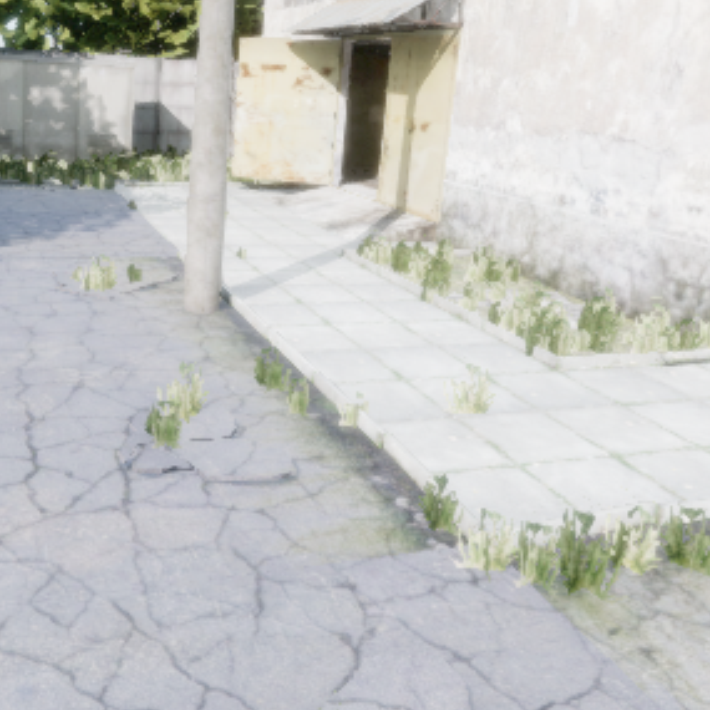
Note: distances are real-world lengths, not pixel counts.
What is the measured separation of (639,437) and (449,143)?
9573 millimetres

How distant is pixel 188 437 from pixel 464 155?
1071cm

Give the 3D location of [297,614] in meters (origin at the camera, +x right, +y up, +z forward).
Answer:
(-0.39, -1.51, 5.02)

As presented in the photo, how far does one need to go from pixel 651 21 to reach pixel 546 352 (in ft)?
17.5

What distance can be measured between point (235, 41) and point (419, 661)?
1186 inches

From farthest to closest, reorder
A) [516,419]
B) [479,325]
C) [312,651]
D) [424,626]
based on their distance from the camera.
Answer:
[479,325] > [516,419] > [424,626] > [312,651]

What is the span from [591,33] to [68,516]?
10988mm

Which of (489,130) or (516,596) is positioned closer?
(516,596)

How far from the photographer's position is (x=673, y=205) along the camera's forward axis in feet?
38.3

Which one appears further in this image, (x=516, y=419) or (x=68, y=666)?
(x=516, y=419)

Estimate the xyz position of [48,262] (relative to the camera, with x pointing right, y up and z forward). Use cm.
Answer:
(-501, 151, 1230)

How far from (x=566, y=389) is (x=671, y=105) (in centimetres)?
486

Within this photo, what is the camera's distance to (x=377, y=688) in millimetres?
4452

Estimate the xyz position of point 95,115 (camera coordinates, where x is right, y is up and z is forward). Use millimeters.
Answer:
(-8680, 8030, 24885)

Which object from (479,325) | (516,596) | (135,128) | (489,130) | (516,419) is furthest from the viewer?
(135,128)

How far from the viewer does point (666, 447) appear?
8156 mm

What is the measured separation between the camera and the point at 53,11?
107 feet

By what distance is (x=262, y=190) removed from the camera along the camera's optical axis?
74.4ft

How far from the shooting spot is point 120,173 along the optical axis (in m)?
22.1

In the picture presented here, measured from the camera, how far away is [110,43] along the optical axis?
1110 inches

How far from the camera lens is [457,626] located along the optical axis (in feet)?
16.9

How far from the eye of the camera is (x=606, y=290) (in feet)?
39.3

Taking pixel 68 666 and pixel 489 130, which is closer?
pixel 68 666
